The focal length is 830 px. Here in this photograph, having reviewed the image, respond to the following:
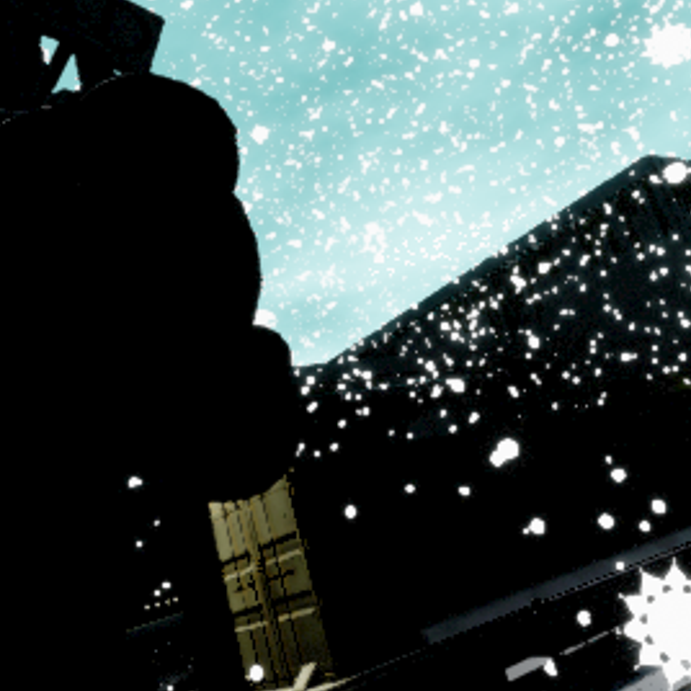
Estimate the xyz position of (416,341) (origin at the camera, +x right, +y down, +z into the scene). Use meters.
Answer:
(4.27, -0.59, 50.00)

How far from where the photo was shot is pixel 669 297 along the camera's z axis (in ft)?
122

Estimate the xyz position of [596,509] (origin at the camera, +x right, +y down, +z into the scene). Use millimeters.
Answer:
(4201, 2613, 14316)

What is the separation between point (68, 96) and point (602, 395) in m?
29.8

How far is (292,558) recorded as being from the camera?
11.2 metres

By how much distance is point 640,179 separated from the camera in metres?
36.6

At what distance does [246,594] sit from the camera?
1214 cm

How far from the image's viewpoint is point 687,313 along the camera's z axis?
120 ft

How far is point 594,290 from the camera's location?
4005 centimetres

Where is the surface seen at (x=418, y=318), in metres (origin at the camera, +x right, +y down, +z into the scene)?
(4.30, -1.92, 48.42)

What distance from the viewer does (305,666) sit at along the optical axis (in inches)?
426

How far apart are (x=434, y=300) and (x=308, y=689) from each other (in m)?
37.5

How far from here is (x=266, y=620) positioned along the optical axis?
38.5ft

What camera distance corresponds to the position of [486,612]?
1203 cm
